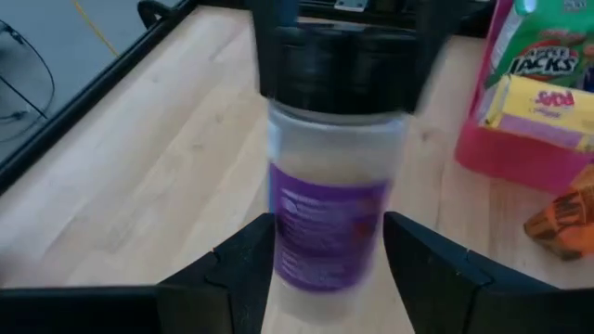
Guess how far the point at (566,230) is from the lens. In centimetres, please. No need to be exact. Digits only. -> 24
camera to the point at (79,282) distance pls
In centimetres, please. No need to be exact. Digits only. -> 29
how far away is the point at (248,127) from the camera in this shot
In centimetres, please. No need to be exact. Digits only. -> 39
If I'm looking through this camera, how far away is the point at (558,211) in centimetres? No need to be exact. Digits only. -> 25
